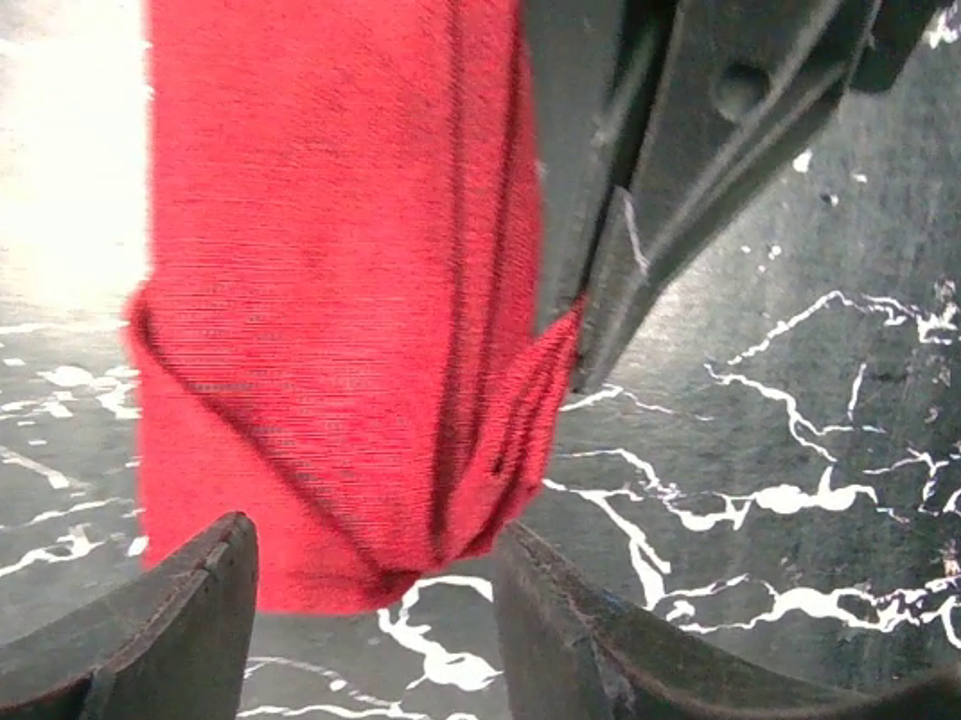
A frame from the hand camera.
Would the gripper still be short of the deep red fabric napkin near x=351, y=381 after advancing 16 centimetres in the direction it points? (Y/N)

N.

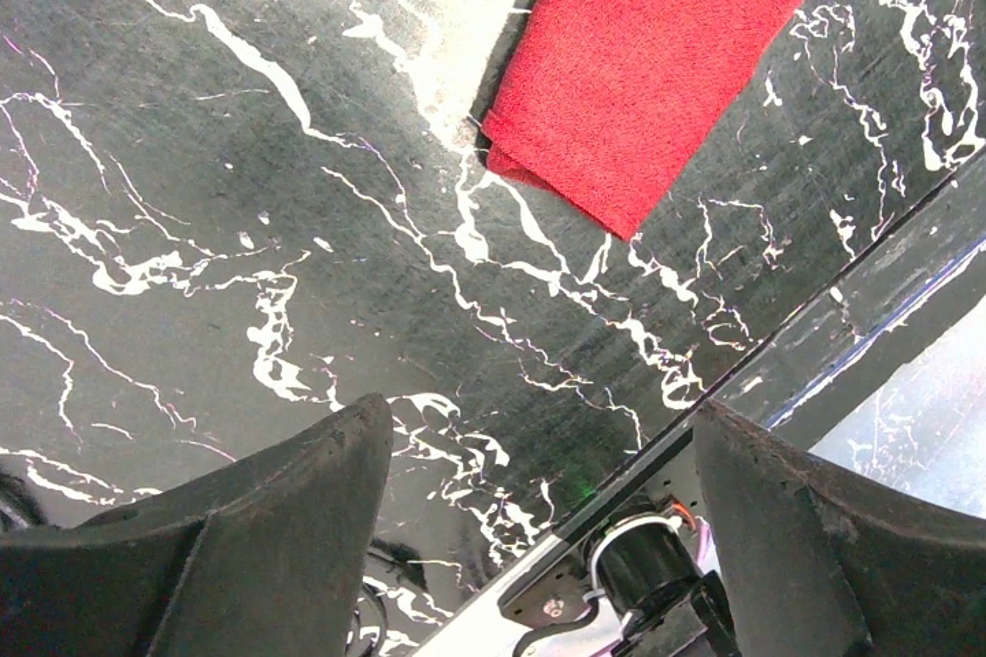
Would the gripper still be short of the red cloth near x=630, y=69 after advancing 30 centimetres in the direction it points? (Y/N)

N.

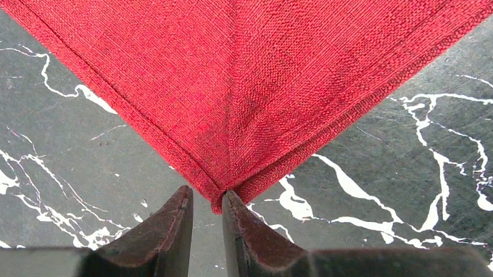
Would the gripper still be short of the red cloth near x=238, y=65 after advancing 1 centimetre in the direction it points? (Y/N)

Y.

